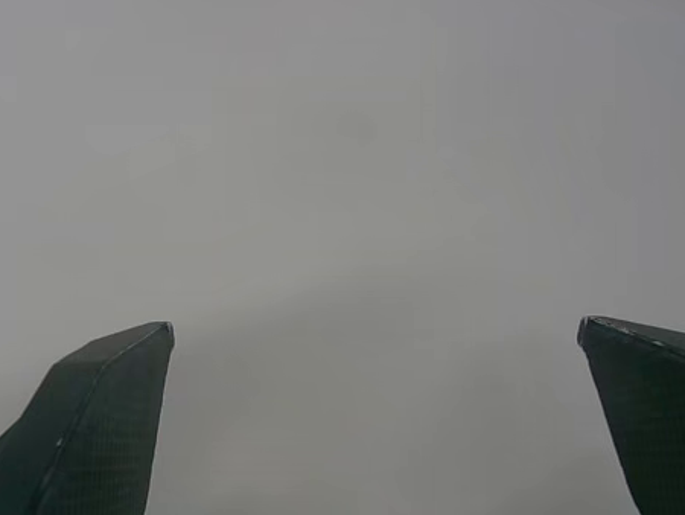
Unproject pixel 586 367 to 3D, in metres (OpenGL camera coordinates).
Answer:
(0.041, -0.019, -0.102)

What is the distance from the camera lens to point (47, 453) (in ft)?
0.192

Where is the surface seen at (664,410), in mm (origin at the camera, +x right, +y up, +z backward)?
(43, -20, -80)

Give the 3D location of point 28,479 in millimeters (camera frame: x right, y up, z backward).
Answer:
(-31, -22, -56)

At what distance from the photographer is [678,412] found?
7.7 cm

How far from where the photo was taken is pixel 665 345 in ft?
0.261

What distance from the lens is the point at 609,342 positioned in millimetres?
91

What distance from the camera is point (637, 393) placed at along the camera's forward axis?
86 mm

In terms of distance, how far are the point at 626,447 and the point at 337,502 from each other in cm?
4.8

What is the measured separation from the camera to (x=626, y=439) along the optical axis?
0.088m

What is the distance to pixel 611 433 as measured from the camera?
0.092m

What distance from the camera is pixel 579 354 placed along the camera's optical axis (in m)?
0.108

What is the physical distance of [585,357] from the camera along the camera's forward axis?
4.11 inches
